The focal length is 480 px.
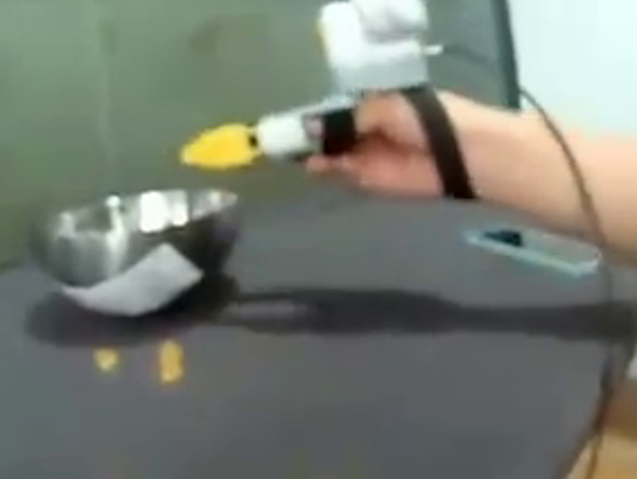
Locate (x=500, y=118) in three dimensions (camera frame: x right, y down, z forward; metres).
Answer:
(0.124, -0.079, 0.298)

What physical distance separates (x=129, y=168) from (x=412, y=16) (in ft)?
1.90

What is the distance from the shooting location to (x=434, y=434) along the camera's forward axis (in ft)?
0.74

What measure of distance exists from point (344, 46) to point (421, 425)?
235mm

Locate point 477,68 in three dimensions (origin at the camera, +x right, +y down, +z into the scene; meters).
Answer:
(0.474, -0.481, 1.267)

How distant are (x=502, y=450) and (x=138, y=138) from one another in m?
0.70

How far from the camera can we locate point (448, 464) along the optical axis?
204 millimetres

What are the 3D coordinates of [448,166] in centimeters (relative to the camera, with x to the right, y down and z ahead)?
(8.7, -4.8, 30.7)

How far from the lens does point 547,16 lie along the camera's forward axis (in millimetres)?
1220

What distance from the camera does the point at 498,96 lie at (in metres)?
1.34

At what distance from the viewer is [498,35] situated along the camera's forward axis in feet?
4.38

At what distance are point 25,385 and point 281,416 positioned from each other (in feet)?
0.59

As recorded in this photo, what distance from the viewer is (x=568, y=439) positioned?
209 mm

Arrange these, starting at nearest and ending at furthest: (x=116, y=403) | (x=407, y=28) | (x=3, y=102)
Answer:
(x=116, y=403) → (x=407, y=28) → (x=3, y=102)

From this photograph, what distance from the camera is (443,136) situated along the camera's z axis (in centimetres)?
30.0

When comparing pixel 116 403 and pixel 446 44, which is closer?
pixel 116 403

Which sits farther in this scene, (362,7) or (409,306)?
(409,306)

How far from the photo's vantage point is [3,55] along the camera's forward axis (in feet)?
1.84

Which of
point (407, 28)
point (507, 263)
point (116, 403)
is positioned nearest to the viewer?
point (116, 403)

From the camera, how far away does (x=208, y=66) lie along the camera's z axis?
787 mm

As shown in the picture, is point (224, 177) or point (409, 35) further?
point (224, 177)

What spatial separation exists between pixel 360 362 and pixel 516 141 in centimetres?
17.6

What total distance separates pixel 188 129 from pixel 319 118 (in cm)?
53.3
